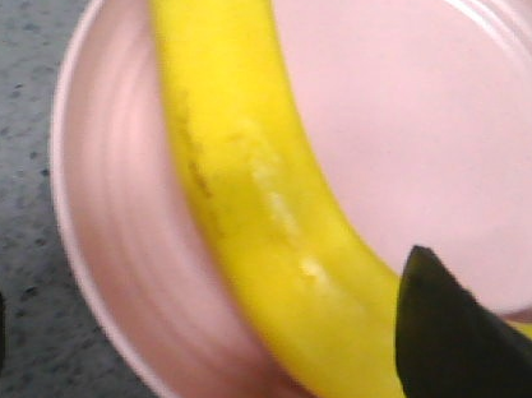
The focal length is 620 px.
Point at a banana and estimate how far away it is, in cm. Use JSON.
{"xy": [243, 153], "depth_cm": 16.6}
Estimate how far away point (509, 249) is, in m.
0.215
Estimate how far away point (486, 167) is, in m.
0.222
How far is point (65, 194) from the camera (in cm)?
17.5
